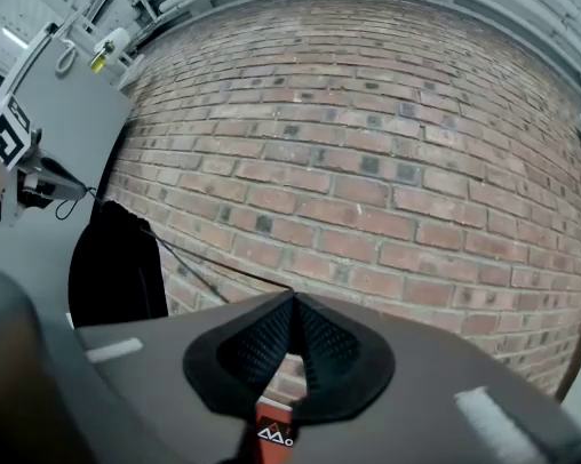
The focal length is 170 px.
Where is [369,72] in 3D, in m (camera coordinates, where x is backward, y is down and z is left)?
(-0.326, -0.432, -0.219)

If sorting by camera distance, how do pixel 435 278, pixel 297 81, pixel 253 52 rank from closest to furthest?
pixel 435 278 < pixel 297 81 < pixel 253 52

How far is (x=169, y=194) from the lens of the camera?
1.485ft

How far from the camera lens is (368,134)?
325 millimetres

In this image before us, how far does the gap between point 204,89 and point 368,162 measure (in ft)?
2.05

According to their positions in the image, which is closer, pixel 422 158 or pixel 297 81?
pixel 422 158

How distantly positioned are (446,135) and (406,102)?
0.13 metres

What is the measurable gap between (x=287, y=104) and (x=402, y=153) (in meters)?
0.31

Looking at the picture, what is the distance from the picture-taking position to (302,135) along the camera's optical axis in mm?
363

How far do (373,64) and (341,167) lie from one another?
0.36 meters

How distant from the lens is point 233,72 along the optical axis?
43.9 centimetres

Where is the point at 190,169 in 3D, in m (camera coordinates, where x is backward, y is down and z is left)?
(-0.439, -0.173, 0.291)

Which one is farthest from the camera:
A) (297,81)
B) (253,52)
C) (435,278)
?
(253,52)

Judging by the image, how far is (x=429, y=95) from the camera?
28.5 cm

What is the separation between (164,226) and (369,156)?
22.77 inches

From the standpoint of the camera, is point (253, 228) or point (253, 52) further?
point (253, 52)

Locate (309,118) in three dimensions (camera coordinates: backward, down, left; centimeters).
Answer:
(-36.1, -27.5, -4.5)

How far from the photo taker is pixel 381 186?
31.6 centimetres

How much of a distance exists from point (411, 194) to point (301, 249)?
252 mm

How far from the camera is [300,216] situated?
1.162 ft

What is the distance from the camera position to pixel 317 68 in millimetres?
365

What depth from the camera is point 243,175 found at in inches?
15.43

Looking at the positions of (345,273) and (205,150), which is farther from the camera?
(205,150)
